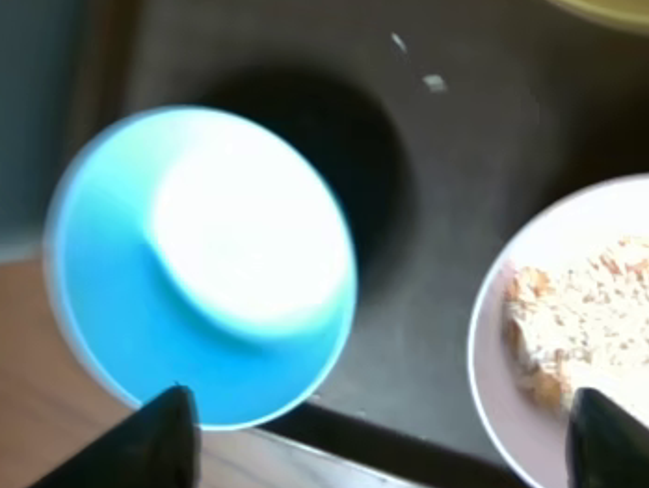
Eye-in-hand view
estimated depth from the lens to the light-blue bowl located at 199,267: 27.2 cm
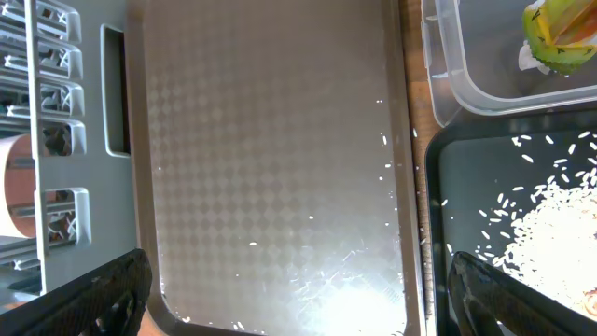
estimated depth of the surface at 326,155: 26.8 cm
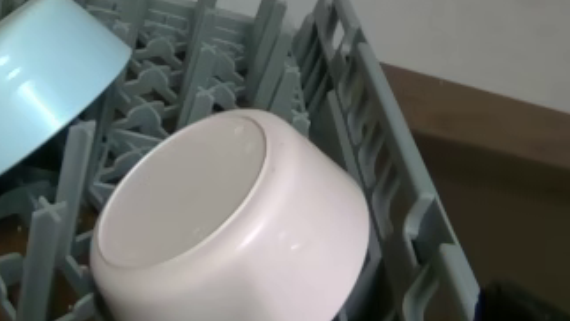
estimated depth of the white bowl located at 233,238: 19.4 cm
